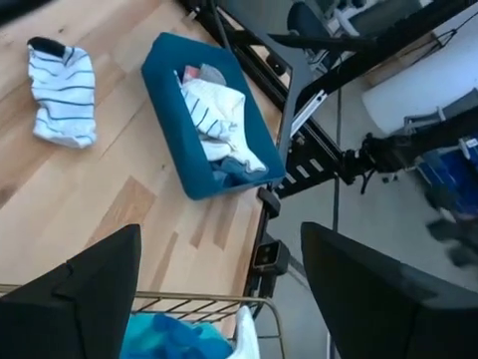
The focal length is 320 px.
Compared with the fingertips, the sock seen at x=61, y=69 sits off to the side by 7.0 in to the left.
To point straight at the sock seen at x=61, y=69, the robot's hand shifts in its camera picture up.
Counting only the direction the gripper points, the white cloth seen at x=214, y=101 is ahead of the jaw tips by 16.7 in.
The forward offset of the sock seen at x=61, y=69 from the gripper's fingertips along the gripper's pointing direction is 12.8 in.
